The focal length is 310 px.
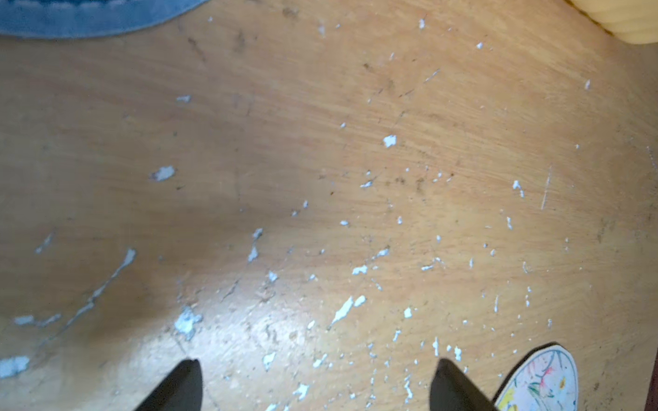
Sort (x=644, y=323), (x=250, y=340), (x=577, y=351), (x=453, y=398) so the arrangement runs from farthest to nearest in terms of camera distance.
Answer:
(x=644, y=323) → (x=577, y=351) → (x=250, y=340) → (x=453, y=398)

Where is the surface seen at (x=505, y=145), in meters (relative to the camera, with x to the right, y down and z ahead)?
(0.112, -0.037, 0.211)

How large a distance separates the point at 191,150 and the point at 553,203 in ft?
0.878

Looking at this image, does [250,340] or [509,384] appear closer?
[250,340]

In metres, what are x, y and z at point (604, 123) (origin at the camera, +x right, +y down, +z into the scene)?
(0.232, -0.066, 0.285)

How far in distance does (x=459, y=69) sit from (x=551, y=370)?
265 millimetres

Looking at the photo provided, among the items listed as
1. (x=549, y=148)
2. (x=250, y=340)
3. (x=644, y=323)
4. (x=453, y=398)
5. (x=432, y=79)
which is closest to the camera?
(x=453, y=398)

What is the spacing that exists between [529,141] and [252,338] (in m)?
0.215

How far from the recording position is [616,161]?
1.023 feet

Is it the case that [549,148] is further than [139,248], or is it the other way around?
[549,148]

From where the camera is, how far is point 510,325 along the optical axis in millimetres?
250

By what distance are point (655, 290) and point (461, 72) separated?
46.2 cm

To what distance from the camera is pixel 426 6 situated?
15.7cm

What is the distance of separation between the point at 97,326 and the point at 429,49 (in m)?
0.182

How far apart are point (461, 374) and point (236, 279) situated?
0.082 metres

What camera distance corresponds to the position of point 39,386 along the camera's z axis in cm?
9.3

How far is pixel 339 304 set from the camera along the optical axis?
155mm

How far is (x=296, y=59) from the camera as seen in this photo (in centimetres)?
12.3

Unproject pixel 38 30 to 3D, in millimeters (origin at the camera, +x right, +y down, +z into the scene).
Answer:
(-80, -45, 78)

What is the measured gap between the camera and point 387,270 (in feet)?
0.556

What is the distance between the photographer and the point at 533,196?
9.44 inches

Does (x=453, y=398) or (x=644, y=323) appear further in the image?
(x=644, y=323)

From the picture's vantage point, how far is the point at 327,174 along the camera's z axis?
140 millimetres
